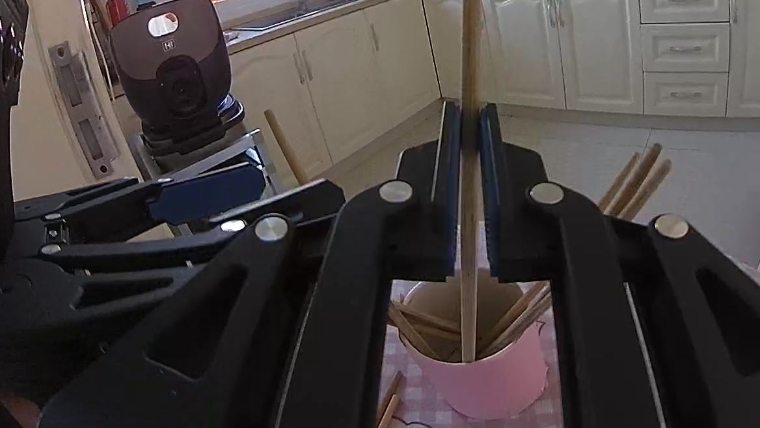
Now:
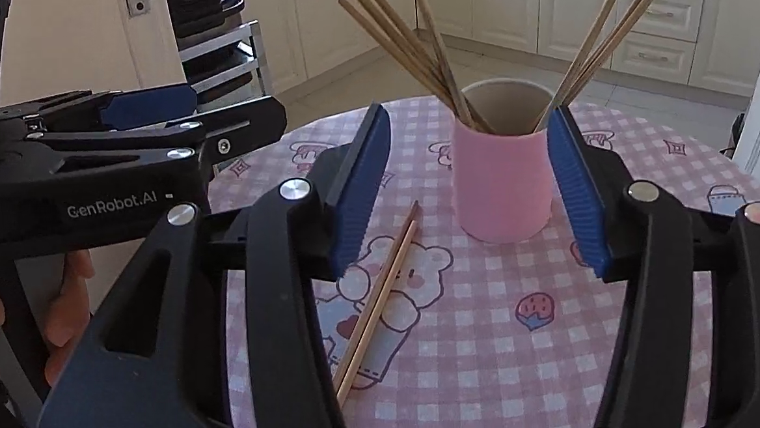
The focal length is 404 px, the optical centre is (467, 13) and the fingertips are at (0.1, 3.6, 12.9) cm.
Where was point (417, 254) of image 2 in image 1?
out of view
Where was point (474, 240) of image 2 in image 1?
[460, 416]
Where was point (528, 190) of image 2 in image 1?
[518, 375]
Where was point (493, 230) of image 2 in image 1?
[477, 410]
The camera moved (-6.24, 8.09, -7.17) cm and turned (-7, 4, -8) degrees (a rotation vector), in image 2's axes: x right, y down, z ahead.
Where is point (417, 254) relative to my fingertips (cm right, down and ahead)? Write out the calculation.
In image 1: out of view, so can't triangulate
Depth by eye ≈ 26.4 cm
Right of the camera ≈ -3.8 cm
Down from the camera ≈ 18.3 cm
Offset = (right, down, depth) - fingertips = (-3.8, 18.3, 26.4) - (0.1, 3.6, 12.9) = (-3.9, 14.7, 13.5) cm
Between the fingers? no
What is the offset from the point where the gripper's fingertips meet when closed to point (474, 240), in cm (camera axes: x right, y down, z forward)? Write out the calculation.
In image 1: (460, 416)
Lens distortion: too large to triangulate
Depth by eye ≈ 27.8 cm
Right of the camera ≈ 0.6 cm
Down from the camera ≈ 17.7 cm
Offset = (right, down, depth) - fingertips = (0.6, 17.7, 27.8) - (0.1, 3.6, 12.9) = (0.5, 14.1, 14.9) cm
Between the fingers? no
